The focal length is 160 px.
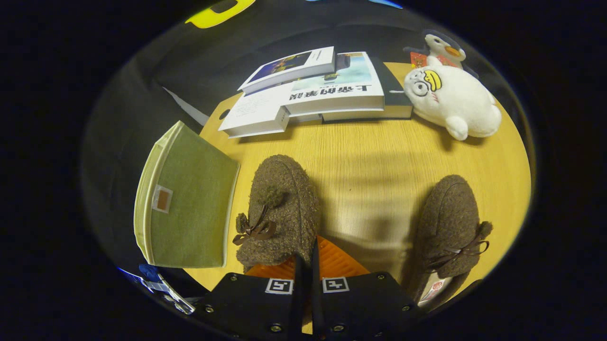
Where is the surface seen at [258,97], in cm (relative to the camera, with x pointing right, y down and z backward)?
(-11.1, -19.9, -28.9)

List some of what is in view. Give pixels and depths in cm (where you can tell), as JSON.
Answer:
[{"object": "bench", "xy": [379, 166], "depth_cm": 21.5}, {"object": "penguin toy", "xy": [443, 47]}]

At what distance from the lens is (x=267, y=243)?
0.106m

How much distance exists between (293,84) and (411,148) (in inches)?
10.15

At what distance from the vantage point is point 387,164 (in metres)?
0.211

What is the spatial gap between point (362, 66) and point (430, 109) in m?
0.167

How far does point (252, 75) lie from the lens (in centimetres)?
32.8

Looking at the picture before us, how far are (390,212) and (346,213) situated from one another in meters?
0.060

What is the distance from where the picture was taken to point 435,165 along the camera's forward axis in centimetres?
18.0

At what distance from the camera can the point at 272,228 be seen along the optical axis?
0.369 ft

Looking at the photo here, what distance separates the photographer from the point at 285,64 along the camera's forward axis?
0.902 feet

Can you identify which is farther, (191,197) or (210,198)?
(210,198)

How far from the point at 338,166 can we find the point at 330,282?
199 mm

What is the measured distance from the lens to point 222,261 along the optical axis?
9.14 inches

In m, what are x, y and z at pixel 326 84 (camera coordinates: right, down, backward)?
(0.029, -0.182, -0.223)

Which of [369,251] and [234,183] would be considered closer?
[369,251]

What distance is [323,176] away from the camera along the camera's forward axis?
0.792 feet

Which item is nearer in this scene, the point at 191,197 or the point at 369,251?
the point at 369,251
